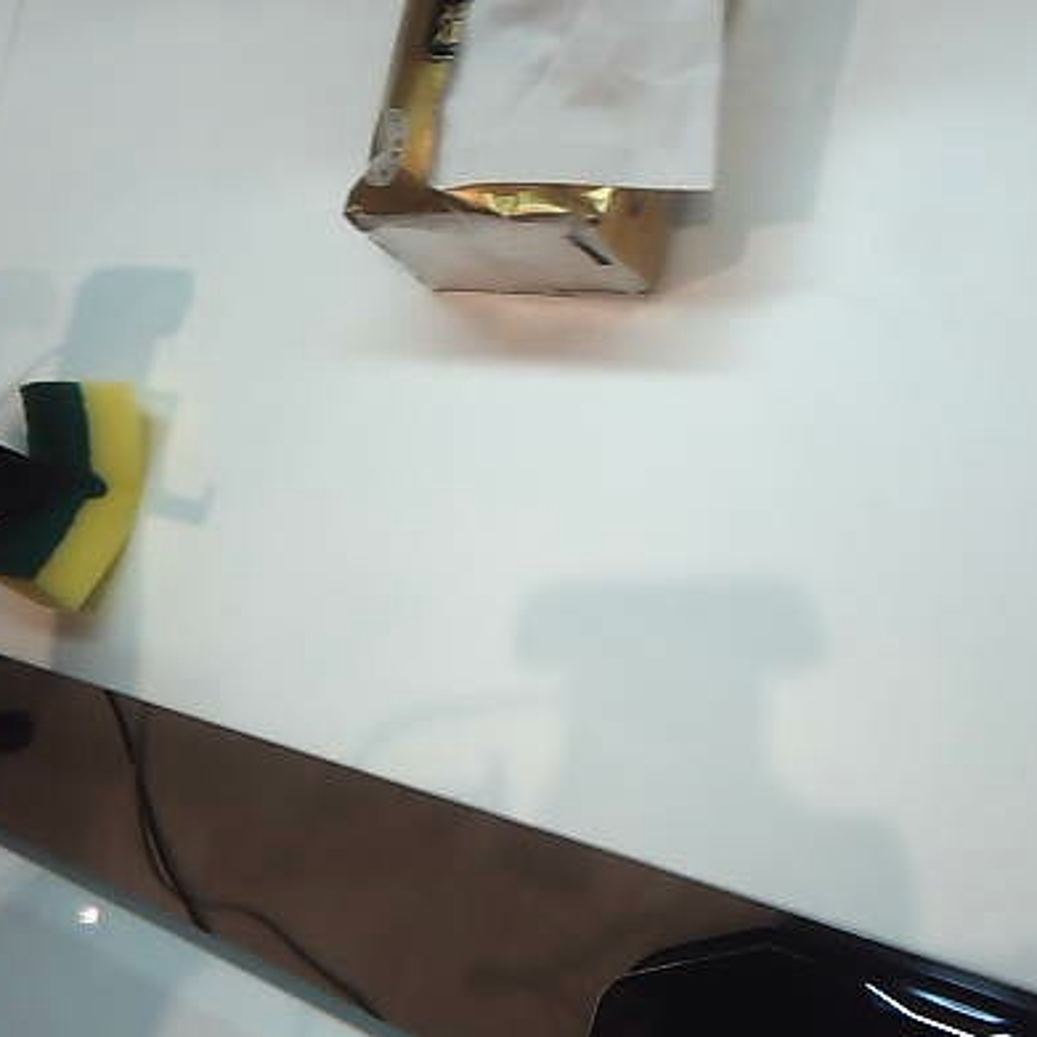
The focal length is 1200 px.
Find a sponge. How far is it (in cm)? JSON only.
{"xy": [54, 550], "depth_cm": 53.1}
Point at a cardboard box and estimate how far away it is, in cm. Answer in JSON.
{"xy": [470, 237], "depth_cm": 38.8}
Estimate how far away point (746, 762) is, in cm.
34.6
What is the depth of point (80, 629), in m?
0.54
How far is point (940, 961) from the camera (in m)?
0.31
